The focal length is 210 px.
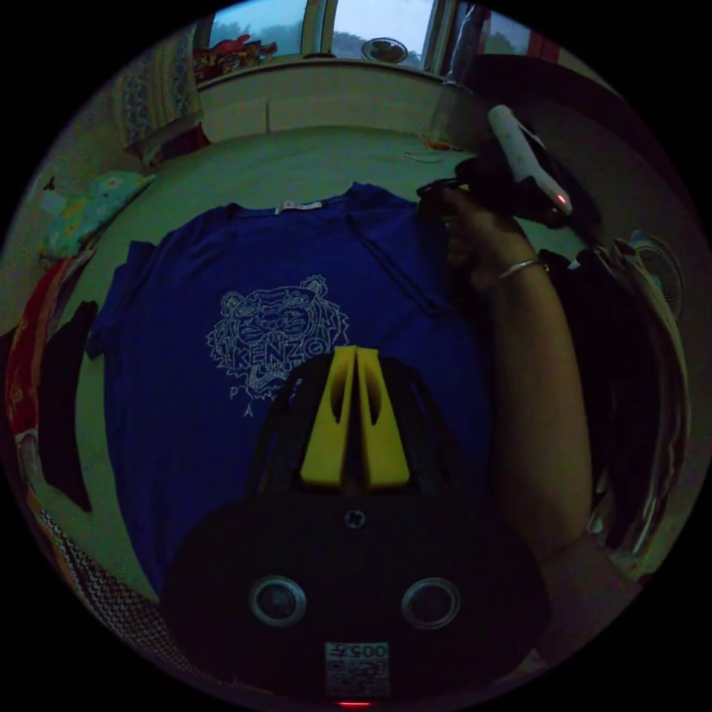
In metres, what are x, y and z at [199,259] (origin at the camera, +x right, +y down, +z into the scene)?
(-0.345, -0.220, 0.337)

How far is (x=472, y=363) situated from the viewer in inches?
12.33

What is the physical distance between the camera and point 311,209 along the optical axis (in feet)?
1.343

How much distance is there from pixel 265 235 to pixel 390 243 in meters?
0.271

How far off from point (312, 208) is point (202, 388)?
45.1 centimetres

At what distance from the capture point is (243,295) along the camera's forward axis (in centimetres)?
32.7

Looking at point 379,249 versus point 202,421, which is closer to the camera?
point 202,421

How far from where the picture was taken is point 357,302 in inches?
13.47

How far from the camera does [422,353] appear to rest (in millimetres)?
315

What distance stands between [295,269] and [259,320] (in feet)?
0.389

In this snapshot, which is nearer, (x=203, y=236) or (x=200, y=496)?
(x=200, y=496)

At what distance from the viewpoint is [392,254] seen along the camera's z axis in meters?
0.383

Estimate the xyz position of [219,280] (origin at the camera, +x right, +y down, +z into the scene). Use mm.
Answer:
(-270, -157, 331)

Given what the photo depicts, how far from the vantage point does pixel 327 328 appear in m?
0.322

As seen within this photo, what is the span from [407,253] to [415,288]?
92 millimetres

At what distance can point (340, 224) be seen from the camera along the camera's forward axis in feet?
1.318

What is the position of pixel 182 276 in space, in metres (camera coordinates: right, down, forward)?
(-0.373, -0.181, 0.320)

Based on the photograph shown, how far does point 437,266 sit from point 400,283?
10.0 centimetres

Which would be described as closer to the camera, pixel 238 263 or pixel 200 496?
pixel 200 496

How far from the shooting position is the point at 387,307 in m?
0.342

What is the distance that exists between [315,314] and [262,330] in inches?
3.55
